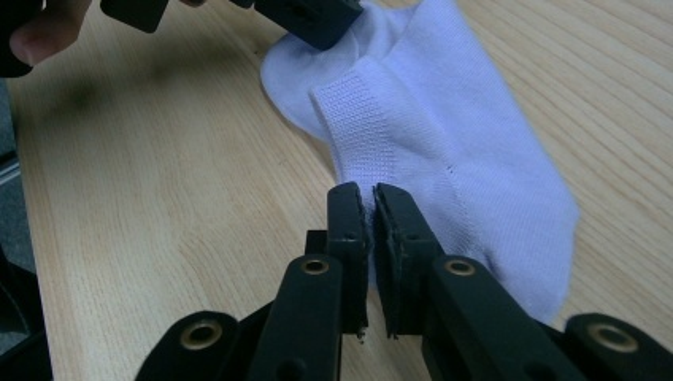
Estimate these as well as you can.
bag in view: N
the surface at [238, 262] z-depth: 12 cm
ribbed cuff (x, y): [357, 134]
